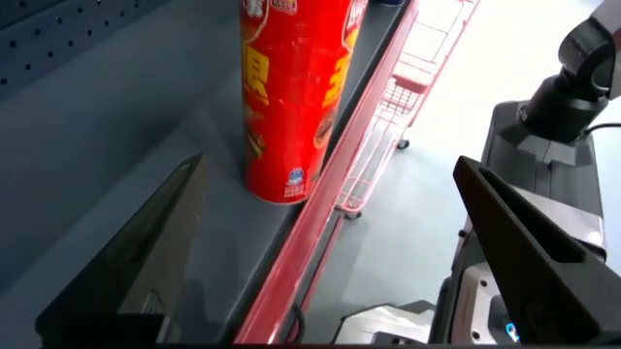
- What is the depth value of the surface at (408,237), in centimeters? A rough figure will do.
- 136 centimeters
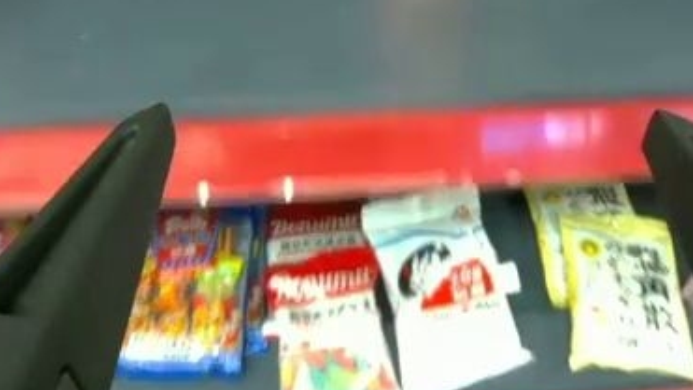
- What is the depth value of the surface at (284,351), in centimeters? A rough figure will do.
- 64 centimeters
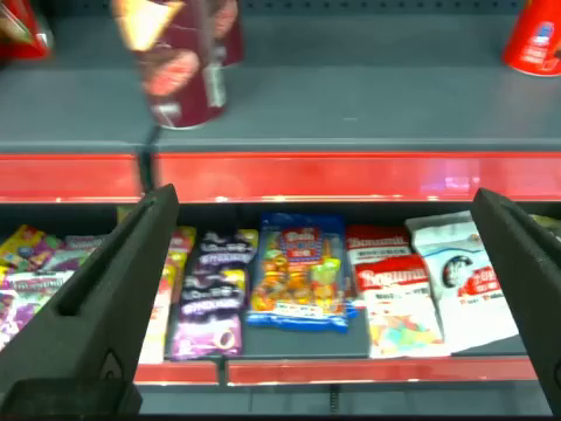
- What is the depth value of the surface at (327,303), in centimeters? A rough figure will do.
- 63 centimeters
